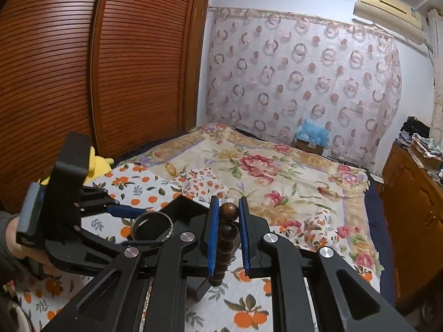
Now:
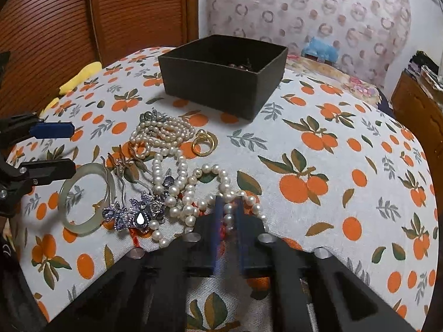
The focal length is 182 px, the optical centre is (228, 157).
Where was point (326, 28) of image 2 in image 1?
[318, 109]
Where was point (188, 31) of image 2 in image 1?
[185, 114]
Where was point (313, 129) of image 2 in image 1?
[248, 308]
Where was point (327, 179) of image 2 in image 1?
out of view
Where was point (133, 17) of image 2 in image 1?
[130, 99]
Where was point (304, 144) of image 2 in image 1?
[234, 323]
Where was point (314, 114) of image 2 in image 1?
[256, 291]
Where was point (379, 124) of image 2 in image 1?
hidden
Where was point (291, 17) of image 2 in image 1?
[286, 99]
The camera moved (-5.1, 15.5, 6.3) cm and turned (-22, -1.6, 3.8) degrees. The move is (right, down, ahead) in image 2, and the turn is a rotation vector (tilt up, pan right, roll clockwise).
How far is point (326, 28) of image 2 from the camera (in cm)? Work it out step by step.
In image 1: (318, 109)
Lens distortion: too large to triangulate
Depth by eye: about 132.9 cm
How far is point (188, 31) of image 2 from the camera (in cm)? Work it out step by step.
In image 1: (185, 114)
Lens distortion: too large to triangulate
Depth by eye: about 114.4 cm
